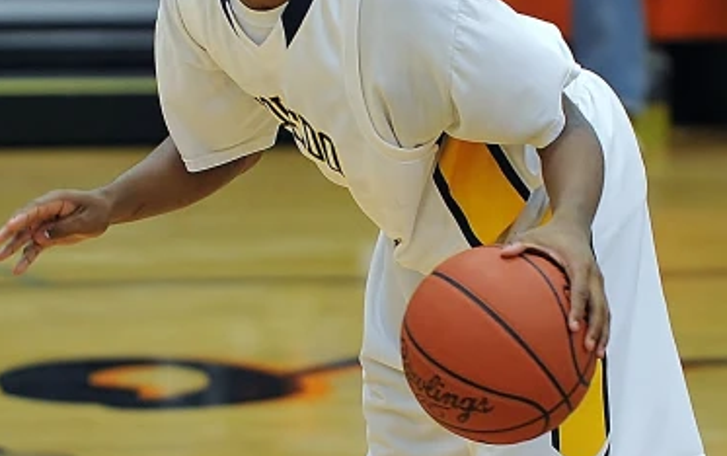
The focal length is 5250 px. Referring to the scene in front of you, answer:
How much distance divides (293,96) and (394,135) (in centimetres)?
13

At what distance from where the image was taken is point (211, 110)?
624 cm

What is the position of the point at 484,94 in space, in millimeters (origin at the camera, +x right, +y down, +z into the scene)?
(128, -142, 5570)

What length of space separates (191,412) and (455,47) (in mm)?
3958

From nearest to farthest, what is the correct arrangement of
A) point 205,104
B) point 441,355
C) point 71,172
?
point 441,355, point 205,104, point 71,172

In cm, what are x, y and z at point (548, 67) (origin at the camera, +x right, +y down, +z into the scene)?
(20, -17, 562)

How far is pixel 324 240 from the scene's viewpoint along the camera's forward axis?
1307 cm

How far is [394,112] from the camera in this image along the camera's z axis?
568 centimetres

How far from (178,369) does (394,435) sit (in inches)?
168

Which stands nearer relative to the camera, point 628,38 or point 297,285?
point 297,285

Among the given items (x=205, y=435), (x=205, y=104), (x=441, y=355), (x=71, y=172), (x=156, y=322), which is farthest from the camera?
(x=71, y=172)

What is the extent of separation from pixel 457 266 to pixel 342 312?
5.92 metres

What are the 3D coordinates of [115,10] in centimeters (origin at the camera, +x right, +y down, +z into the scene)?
(-82, -72, 1734)

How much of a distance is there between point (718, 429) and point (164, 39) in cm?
322

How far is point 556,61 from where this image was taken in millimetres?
5652

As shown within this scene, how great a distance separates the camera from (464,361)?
5.24 metres

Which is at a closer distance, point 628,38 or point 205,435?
point 205,435

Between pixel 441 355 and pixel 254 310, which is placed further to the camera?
pixel 254 310

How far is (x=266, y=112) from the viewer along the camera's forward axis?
627cm

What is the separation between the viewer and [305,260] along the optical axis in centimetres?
1252

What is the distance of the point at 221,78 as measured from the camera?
6209 mm

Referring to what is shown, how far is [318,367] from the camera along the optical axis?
1022 centimetres

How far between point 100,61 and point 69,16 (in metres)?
0.37
